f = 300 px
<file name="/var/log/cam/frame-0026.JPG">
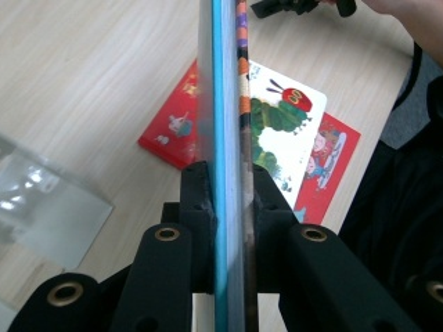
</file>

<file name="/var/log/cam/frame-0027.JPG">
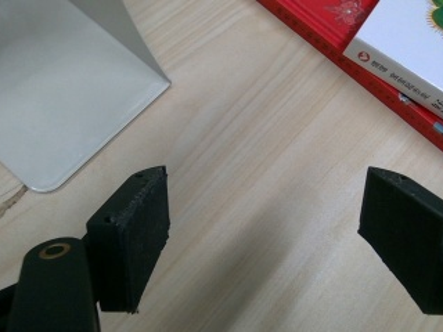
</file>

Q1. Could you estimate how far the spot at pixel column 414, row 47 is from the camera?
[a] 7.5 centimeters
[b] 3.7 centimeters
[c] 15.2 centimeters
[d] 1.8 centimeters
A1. c

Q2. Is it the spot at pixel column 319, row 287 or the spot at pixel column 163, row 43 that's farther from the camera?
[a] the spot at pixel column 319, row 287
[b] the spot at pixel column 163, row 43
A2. b

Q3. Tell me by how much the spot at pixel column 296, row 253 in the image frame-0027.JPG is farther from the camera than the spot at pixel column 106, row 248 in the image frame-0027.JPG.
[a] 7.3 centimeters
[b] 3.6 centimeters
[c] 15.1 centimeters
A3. a

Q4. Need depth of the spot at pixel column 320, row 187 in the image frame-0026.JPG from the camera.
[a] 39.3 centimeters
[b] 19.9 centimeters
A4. a

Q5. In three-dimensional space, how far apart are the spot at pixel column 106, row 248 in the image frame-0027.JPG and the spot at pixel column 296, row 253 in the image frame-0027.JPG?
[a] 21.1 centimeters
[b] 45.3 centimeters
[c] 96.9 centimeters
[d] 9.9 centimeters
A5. d

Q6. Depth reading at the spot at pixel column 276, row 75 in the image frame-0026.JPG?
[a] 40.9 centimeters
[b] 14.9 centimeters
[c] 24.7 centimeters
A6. a

